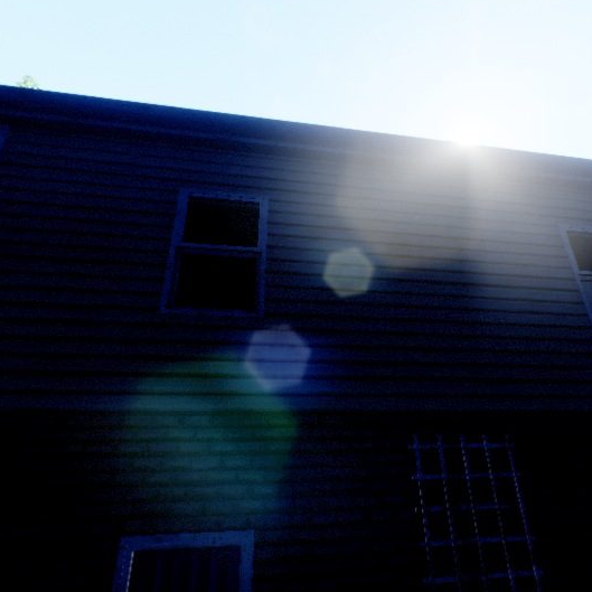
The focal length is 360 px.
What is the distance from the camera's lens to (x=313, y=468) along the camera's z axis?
10.5ft

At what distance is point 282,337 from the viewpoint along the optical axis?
3705mm

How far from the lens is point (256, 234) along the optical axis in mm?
6288

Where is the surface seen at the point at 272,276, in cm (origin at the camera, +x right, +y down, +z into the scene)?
(-25, -21, 399)

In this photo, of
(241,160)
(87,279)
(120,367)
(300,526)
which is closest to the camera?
(300,526)

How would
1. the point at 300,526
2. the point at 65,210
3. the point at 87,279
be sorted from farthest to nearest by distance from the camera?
the point at 65,210 → the point at 87,279 → the point at 300,526

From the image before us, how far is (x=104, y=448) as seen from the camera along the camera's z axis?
3119 millimetres

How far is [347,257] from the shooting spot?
4208 mm

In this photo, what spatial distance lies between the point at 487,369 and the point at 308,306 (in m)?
2.09

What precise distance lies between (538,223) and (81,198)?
18.9 feet

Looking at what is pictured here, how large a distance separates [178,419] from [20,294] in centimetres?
197

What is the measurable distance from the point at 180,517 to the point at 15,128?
470 centimetres

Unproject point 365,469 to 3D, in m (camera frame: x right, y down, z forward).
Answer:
(0.65, 1.61, 3.23)

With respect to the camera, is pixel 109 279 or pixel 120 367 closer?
pixel 120 367

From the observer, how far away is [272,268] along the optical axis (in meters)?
4.04

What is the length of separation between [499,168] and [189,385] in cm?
491

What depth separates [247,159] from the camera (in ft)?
15.4

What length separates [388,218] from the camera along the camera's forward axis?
4.53 meters

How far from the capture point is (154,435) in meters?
3.19

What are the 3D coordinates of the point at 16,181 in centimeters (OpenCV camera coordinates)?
(-305, -124, 417)

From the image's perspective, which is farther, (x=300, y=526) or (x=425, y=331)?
(x=425, y=331)

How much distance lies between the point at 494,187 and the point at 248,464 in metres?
4.80
